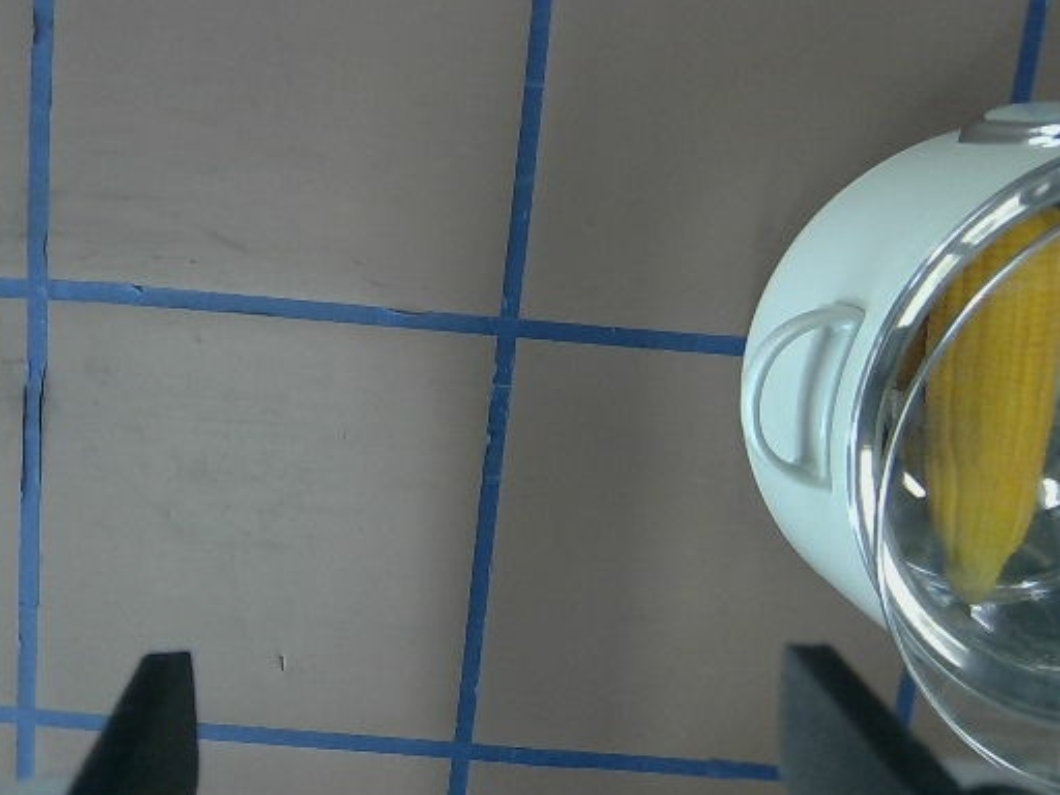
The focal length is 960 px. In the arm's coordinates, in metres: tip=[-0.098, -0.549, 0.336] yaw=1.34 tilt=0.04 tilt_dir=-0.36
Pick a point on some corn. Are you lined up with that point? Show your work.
Corn: pixel (990, 400)
Spot straight below the gripper: (433, 340)
Offset right in the picture ≈ 0.234 m
Offset up in the picture ≈ -0.013 m
Picture right, in the arm's axes = (cos(yaw), sin(yaw)) = (cos(1.34), sin(1.34)) = (0.229, 0.973)
Picture up, in the arm's axes = (-sin(yaw), cos(yaw)) = (-0.973, 0.229)
Move = offset right * picture right + offset up * picture up = 0.234 * (0.229, 0.973) + (-0.013) * (-0.973, 0.229) = (0.066, 0.225) m
New position = tip + move = (-0.098, -0.549) + (0.066, 0.225) = (-0.032, -0.324) m
Length of the move = sqrt(0.066^2 + 0.225^2) = 0.234 m
Lined up (within 0.02 m)? 0.234 >= 0.02, so no
